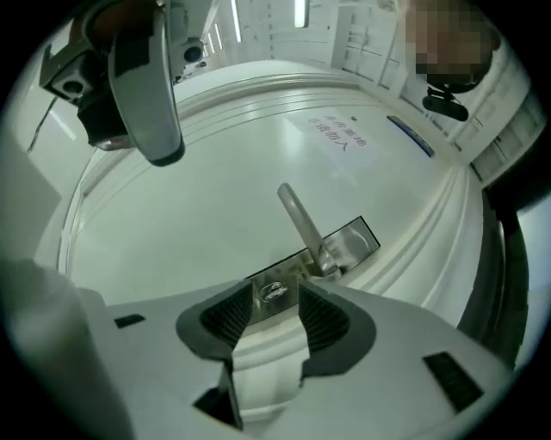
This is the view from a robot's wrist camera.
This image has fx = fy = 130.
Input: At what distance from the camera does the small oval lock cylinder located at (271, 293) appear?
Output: About 17.3 centimetres.
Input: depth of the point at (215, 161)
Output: About 29.9 centimetres.
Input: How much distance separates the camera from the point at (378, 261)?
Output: About 18.4 centimetres.
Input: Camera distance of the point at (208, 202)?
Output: About 24.9 centimetres.
